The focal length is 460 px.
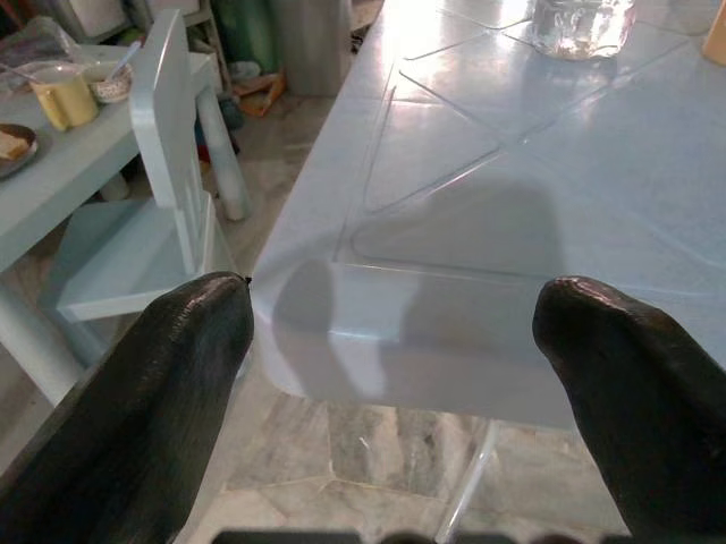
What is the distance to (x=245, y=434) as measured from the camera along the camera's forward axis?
2.852 feet

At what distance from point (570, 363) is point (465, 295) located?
7.1 centimetres

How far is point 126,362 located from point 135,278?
32.54 inches

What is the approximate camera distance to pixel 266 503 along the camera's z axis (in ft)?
2.64

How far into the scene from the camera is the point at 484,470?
0.82m

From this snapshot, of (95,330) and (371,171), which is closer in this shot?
(371,171)

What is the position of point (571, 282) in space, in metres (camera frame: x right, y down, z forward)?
(0.042, 0.002, 0.094)

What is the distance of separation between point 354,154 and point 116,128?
0.75 m

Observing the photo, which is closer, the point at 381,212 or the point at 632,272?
the point at 632,272

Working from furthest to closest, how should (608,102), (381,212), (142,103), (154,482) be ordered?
1. (142,103)
2. (608,102)
3. (381,212)
4. (154,482)

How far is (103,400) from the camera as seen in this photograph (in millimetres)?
60

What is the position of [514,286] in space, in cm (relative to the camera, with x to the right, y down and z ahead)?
(5.3, 0.5, 16.4)

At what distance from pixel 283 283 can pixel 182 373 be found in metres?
0.10

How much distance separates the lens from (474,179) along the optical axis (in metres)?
0.21

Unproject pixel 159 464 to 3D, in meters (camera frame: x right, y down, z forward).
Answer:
(-0.028, 0.026, 0.063)

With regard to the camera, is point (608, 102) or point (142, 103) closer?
point (608, 102)

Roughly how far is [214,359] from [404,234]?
0.387ft

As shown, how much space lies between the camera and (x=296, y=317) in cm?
15.6

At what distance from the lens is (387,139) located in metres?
0.24

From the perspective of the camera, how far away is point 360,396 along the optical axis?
16.3 cm

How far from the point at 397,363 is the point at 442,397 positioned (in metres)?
0.02

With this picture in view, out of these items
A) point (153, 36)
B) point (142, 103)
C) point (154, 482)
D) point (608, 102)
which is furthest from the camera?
point (153, 36)

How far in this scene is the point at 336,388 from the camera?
6.44 inches
